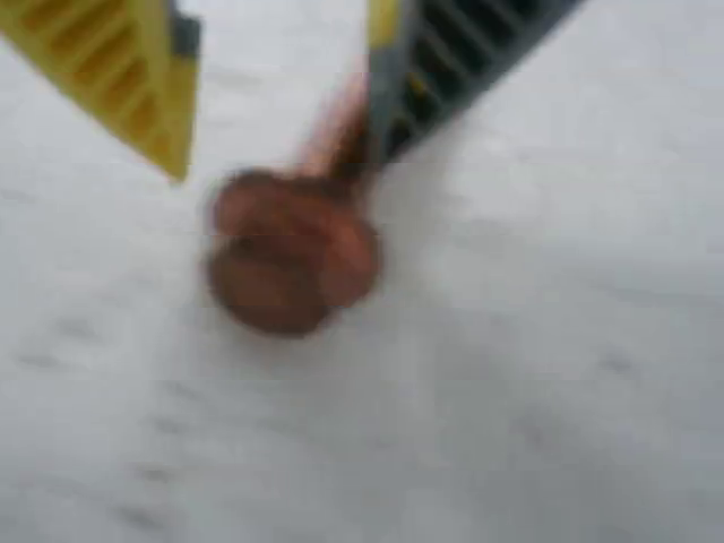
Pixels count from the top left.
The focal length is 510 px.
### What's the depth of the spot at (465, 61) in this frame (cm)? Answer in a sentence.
Along the camera's viewing axis, the spot at (465, 61) is 7.6 cm out.

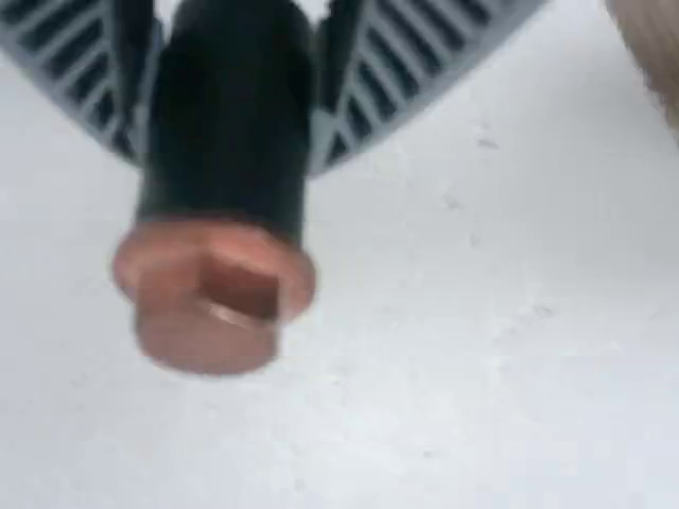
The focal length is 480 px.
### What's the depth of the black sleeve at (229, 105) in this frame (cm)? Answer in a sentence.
Along the camera's viewing axis, the black sleeve at (229, 105) is 10.5 cm out.

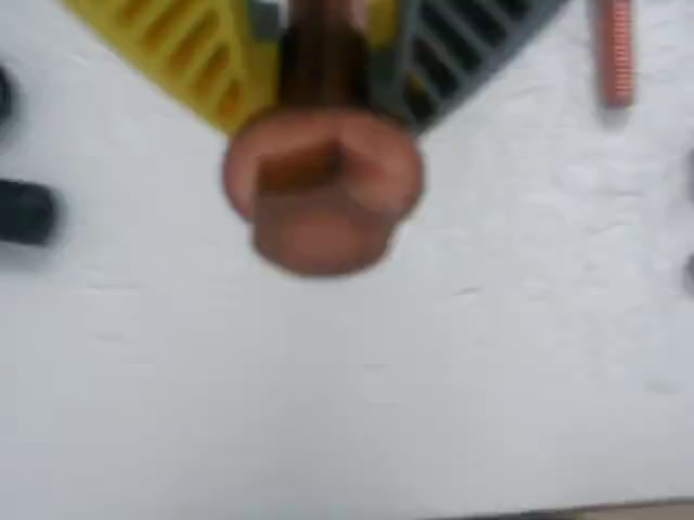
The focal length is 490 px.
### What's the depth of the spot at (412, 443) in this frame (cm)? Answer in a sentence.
Along the camera's viewing axis, the spot at (412, 443) is 27.9 cm out.

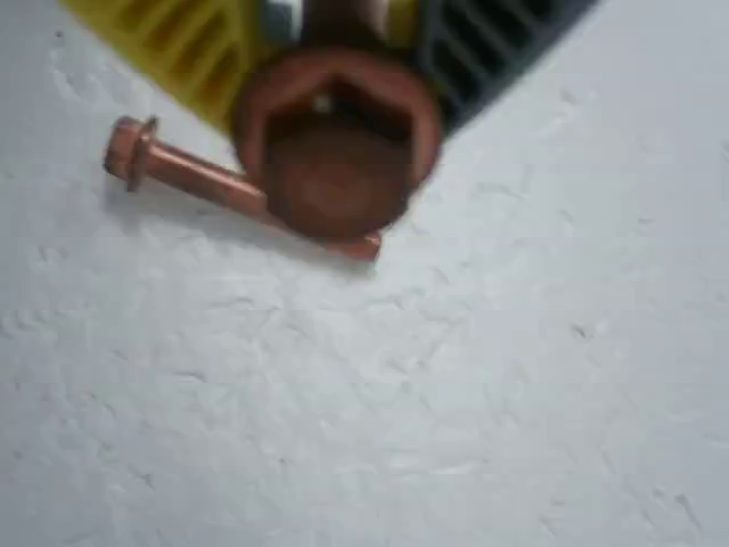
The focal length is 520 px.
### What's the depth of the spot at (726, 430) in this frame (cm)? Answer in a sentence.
Along the camera's viewing axis, the spot at (726, 430) is 25.6 cm out.

